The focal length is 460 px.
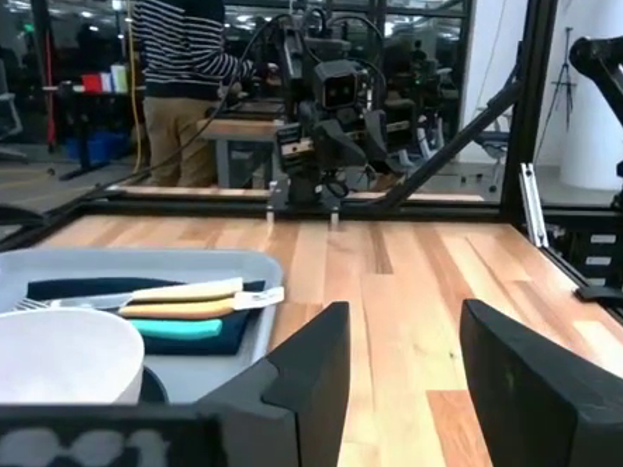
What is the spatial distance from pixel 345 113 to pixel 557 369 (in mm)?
532

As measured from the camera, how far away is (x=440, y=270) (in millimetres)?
584

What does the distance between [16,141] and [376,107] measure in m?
4.905

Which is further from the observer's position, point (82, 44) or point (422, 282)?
point (82, 44)

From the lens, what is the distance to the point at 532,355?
0.071 meters

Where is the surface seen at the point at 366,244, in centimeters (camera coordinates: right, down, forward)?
(8.4, 1.6, 67.9)

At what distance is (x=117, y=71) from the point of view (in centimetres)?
433.8

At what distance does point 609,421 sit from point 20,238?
2.463ft

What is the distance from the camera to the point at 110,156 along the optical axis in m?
4.593

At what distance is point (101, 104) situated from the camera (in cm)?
444.3

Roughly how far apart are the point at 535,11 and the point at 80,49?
179.51 inches

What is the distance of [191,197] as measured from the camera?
84.7 centimetres

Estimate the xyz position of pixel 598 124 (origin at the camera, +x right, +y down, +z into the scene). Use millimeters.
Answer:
(2387, -914, 3528)

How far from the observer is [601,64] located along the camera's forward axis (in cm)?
71.5

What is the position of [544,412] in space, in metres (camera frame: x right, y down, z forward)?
(0.035, 0.027, 0.064)

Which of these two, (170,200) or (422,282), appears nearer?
(422,282)

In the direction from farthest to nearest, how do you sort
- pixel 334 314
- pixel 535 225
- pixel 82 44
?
1. pixel 82 44
2. pixel 535 225
3. pixel 334 314

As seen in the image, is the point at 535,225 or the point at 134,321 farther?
the point at 535,225

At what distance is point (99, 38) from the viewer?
14.132 ft

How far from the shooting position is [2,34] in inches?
169.02

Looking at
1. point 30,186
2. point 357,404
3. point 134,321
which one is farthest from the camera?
point 30,186

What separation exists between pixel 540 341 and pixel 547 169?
16.210 feet

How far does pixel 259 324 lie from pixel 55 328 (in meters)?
0.162
